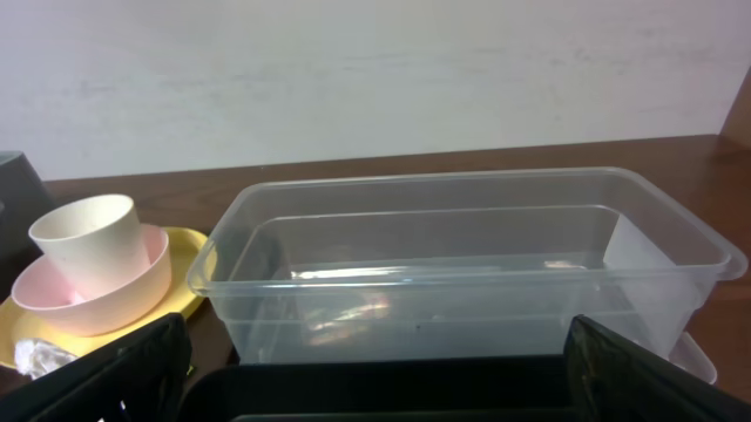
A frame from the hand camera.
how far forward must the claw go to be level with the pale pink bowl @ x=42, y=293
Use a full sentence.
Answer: The fingertips would come level with the pale pink bowl after a forward move of 0.183 metres.
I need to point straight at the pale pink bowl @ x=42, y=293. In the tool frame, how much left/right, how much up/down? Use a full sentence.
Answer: The alignment correction needed for the pale pink bowl @ x=42, y=293 in the gripper's frame is 0.276 metres to the left and 0.124 metres down.
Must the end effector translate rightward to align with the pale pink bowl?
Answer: No.
